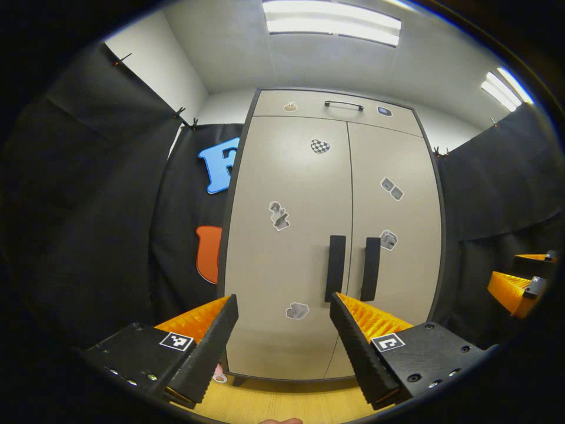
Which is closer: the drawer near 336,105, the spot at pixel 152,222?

The drawer near 336,105

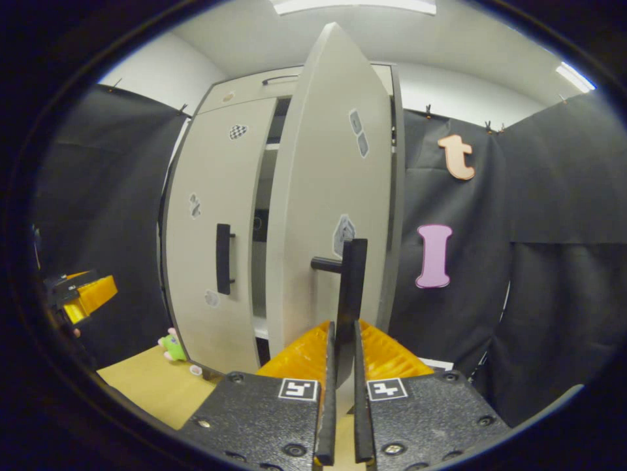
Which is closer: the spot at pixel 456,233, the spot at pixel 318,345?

The spot at pixel 318,345

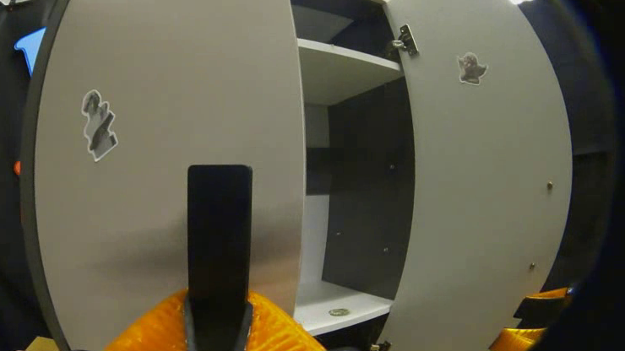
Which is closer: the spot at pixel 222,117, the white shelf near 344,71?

The spot at pixel 222,117

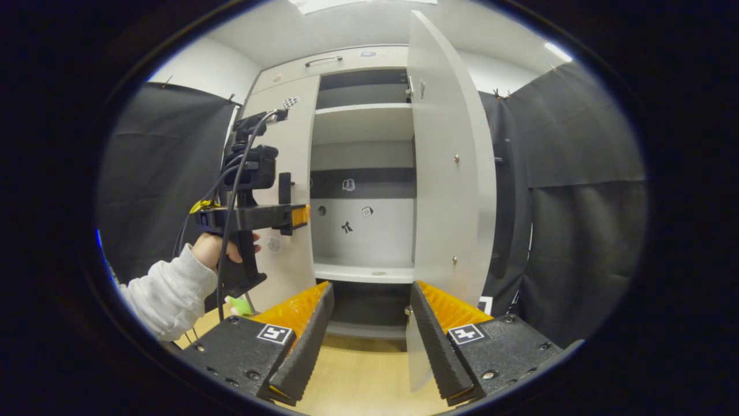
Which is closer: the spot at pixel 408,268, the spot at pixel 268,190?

The spot at pixel 268,190

